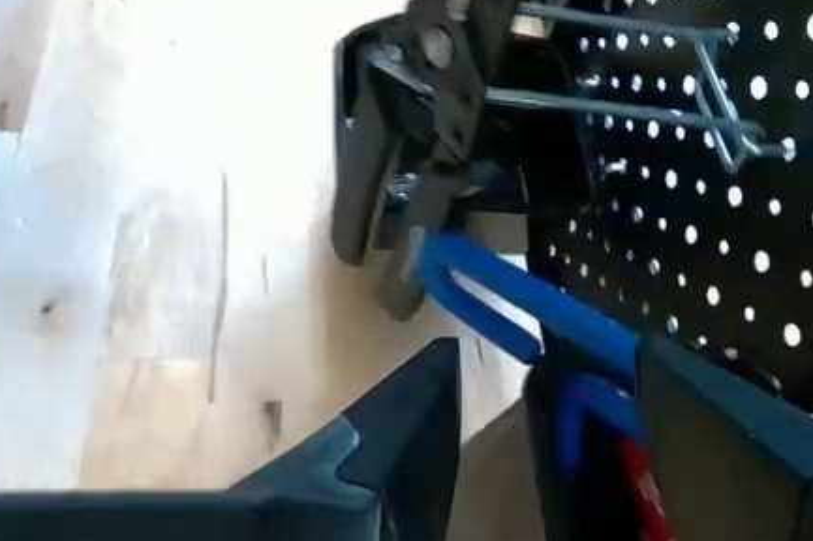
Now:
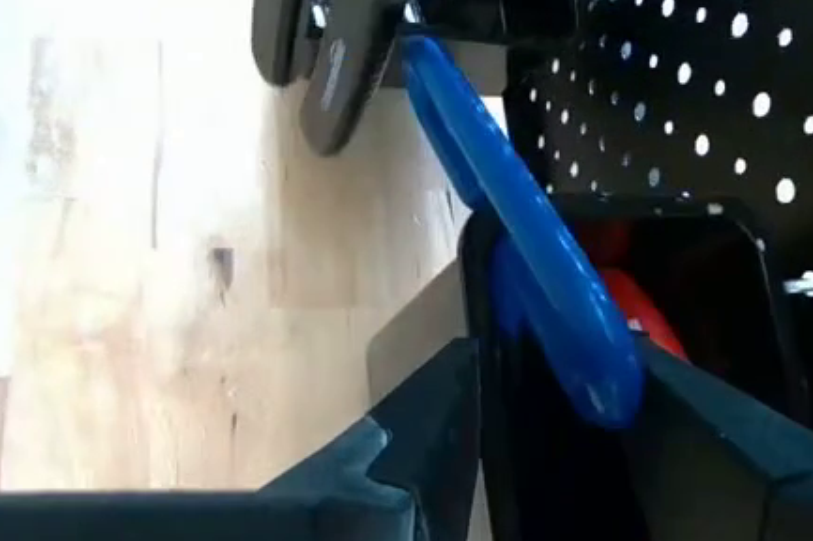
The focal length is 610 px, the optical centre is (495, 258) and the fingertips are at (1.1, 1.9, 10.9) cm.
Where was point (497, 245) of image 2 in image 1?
[563, 390]
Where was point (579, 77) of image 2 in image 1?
[595, 236]
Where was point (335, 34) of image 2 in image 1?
[414, 220]
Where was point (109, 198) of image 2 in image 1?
[174, 356]
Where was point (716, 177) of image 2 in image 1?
[728, 324]
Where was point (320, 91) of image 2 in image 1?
[399, 267]
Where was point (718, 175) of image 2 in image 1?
[730, 322]
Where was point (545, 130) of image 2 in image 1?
[566, 283]
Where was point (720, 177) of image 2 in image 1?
[732, 324]
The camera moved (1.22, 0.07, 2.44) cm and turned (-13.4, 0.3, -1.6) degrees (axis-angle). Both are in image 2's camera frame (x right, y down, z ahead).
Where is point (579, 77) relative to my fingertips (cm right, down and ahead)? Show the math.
In image 1: (595, 236)
Lens distortion: small
Without the rotation = (595, 236) rotated by (13.4, -0.3, 1.6) degrees = (598, 92)
Disparity in x = 598 - 579 = 19 px
Pixels from centre = 598 - 495 = 103 px
Depth = (focal length × move right - pixels from centre × move ahead) / disparity = (610 × 1.22 - 103 × 2.44) / 19 = (744.2 - 251.32) / 19 = 492.88 / 19 = 25.9 cm
Right of the camera = (x - centre x) × depth / focal length = (579 - 495) × 25.9 / 610 = 3.6 cm
Down from the camera = (y - centre y) × depth / focal length = (77 - 258) × 25.9 / 610 = -7.7 cm
From the fingertips = (right, down, depth) - fingertips = (3.6, -7.7, 25.9) - (1.1, 1.9, 10.9) = (2.5, -9.6, 15.0) cm
Is that point where the fingertips would close? no
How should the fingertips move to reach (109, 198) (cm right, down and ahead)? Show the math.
In image 1: (174, 356)
Lens distortion: small
Without the rotation = (174, 356) rotated by (13.4, -0.3, 1.6) degrees = (172, 204)
Disparity in x = 172 - 109 = 63 px
Pixels from centre = 172 - 495 = -323 px
Depth = (focal length × move right - pixels from centre × move ahead) / disparity = (610 × 1.22 - (-323) × 2.44) / 63 = (744.2 - (-788.12)) / 63 = 1532.32 / 63 = 24.3 cm
Right of the camera ≈ -15.6 cm
Down from the camera ≈ -2.4 cm
From the fingertips = (right, down, depth) - fingertips = (-15.6, -2.4, 24.3) - (1.1, 1.9, 10.9) = (-16.7, -4.3, 13.4) cm
Is that point where the fingertips would close? no
